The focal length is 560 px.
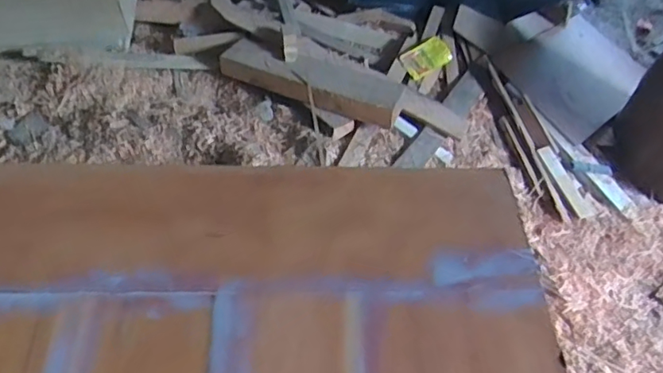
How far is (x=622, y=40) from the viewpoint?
2.423 meters

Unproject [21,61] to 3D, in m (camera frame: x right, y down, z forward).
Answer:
(-0.928, -0.373, 1.648)

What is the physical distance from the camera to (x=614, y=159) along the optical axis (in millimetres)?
1966

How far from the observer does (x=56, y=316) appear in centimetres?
64.8

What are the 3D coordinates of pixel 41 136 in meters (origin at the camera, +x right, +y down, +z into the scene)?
(-0.795, -0.137, 1.513)

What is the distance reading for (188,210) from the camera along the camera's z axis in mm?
754

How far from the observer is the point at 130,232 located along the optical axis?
0.746 meters

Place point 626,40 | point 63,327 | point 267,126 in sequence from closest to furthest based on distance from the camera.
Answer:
1. point 63,327
2. point 267,126
3. point 626,40

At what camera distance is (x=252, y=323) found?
663mm

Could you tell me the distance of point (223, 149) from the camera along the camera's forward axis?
1442 millimetres

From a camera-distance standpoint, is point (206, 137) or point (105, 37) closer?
point (206, 137)

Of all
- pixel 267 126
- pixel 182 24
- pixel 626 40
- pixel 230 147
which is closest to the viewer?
pixel 230 147

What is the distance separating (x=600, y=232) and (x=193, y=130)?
1.227m

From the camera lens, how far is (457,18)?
197.5 centimetres

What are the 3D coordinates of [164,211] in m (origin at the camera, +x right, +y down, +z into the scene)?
(-0.228, 0.033, 0.753)

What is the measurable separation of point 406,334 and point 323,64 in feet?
3.945

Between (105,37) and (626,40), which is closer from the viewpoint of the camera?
(105,37)

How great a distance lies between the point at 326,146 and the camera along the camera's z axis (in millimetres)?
1531

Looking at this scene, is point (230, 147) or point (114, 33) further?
point (114, 33)

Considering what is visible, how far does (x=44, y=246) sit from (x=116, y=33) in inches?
43.44

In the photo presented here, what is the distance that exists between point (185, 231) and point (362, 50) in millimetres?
1302

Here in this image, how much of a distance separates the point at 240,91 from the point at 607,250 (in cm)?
120.8

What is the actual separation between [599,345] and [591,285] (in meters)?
0.170
